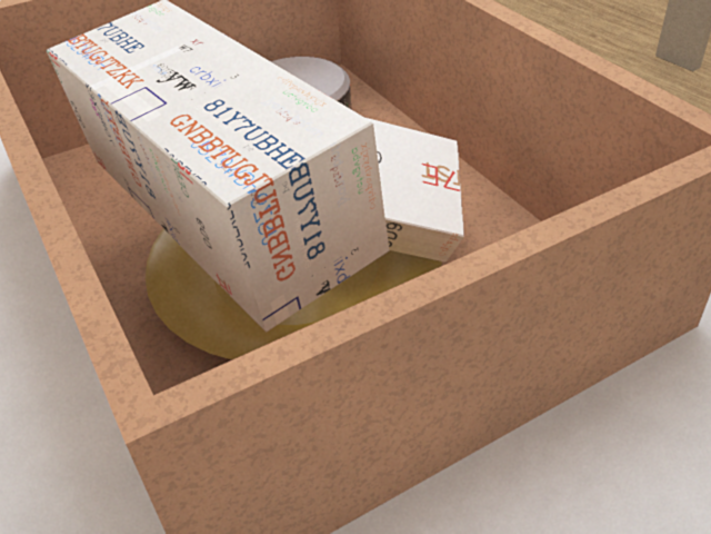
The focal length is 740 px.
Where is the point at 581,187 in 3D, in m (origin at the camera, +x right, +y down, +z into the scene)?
(0.134, -0.047, 0.436)

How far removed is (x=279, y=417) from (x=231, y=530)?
60mm

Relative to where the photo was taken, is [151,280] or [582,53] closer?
[582,53]

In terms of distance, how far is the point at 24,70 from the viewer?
0.526 meters

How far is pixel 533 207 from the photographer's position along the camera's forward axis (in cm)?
48.6

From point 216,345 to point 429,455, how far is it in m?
0.132

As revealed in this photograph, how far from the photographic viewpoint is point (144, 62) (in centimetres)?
36.6

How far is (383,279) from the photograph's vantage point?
0.441 m

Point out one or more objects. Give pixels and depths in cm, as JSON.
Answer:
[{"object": "box", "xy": [229, 156], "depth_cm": 30.1}]

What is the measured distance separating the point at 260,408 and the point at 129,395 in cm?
4.4

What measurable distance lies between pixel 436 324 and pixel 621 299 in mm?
116

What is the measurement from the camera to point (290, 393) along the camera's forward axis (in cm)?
25.9

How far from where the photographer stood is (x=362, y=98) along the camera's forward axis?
0.614 m

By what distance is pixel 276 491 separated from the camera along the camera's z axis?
29.0cm

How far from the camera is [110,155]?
40.0 centimetres

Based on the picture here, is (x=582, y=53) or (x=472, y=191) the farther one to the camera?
(x=472, y=191)

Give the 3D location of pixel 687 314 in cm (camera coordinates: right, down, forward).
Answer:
(17.9, 2.5, 39.7)

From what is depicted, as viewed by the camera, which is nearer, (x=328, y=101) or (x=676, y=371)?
(x=328, y=101)
